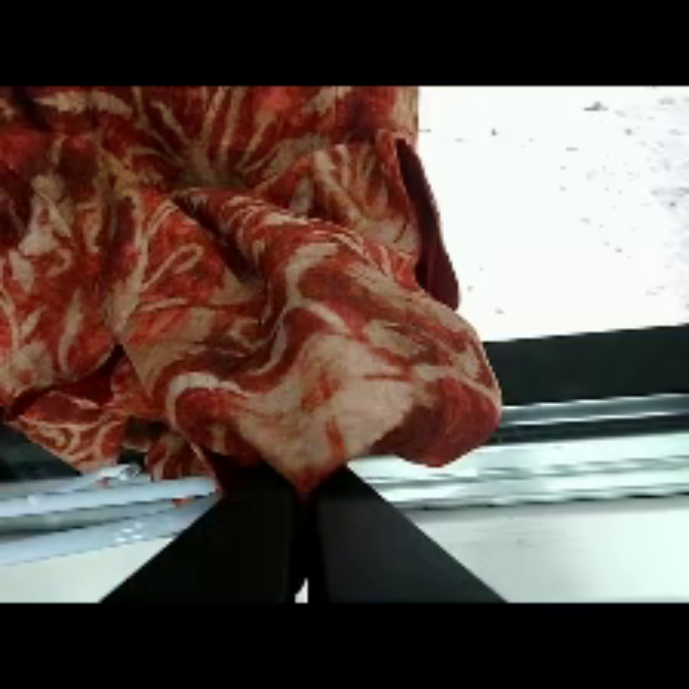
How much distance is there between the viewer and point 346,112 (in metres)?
0.374

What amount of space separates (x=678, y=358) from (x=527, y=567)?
6.18 inches

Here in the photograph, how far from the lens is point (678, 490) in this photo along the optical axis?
429 millimetres

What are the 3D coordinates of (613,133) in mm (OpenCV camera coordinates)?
(171, -135, 386)

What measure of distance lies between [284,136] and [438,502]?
24.0 cm

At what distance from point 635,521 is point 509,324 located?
0.485 ft

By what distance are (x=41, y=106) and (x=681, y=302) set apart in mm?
362

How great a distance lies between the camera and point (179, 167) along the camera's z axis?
0.392m

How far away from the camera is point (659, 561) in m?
0.440

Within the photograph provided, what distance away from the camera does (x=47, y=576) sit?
499mm

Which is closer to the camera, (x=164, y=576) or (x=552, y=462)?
(x=164, y=576)

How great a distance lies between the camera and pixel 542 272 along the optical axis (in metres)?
0.406

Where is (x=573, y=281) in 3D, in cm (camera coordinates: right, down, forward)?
(15.8, -5.7, 40.6)

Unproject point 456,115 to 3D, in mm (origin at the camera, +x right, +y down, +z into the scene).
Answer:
(87, -147, 392)

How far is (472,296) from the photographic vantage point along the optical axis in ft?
1.356

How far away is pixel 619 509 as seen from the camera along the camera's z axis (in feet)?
1.431

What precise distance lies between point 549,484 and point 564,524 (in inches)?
1.12

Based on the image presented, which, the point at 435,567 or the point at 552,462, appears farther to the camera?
the point at 552,462

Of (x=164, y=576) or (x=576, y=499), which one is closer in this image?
(x=164, y=576)

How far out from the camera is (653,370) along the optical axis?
0.414 meters

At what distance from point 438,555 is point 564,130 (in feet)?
1.027
